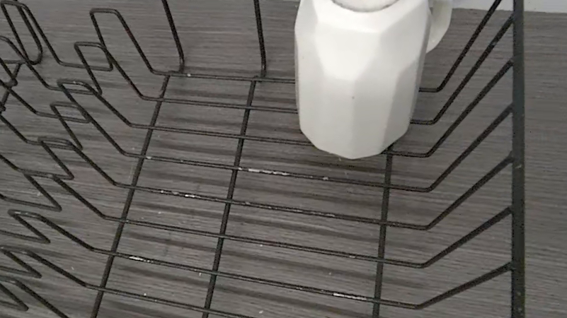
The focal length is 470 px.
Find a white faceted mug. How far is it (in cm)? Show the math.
Position in the image: (375, 14)
Edges: (295, 26), (421, 68)
Span in the image = √((421 − 295)² + (68 − 26)²) = 133 px
Actual span ≈ 7.5 cm
Distance from the camera = focal length × actual span ÷ span in the image = 470 × 7.5 ÷ 133 = 26.5 cm
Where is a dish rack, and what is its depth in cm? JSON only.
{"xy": [59, 267], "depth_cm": 37.9}
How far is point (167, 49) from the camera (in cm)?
44.5
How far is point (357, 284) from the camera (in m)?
0.331
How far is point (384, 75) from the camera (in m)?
0.263
